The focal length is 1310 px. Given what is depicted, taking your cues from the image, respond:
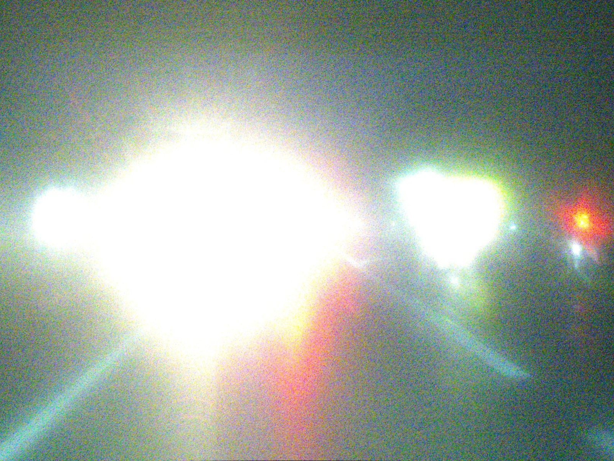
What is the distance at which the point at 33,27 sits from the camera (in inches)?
1105

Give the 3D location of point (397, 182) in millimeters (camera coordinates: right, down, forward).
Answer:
(4569, -2405, 66516)

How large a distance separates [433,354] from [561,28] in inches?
1139

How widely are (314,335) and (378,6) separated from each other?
608cm

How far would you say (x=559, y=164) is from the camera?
188ft

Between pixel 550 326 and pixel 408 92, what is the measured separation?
11.9 m

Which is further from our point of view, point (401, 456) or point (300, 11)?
point (300, 11)

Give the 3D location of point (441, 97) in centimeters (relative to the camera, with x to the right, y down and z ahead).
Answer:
(586, -576, 5755)

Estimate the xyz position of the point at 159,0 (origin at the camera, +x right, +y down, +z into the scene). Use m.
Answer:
(-2.74, -4.25, 24.50)

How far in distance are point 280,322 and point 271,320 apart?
180 millimetres

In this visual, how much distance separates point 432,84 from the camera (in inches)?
2272

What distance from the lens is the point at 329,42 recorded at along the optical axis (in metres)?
28.9

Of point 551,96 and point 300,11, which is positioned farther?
point 551,96

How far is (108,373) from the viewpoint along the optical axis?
1201cm

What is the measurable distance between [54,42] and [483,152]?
3016 centimetres

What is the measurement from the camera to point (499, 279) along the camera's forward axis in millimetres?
57507

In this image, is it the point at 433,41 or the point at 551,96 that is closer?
the point at 433,41

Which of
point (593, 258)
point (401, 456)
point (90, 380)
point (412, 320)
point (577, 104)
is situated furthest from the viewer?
point (577, 104)

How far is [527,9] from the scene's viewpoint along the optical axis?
22.7 m

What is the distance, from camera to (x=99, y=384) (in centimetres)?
1137

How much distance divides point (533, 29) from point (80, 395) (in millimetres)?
16974

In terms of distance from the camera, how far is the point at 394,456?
26.8ft

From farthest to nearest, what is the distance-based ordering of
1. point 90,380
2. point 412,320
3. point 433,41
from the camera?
point 412,320
point 433,41
point 90,380
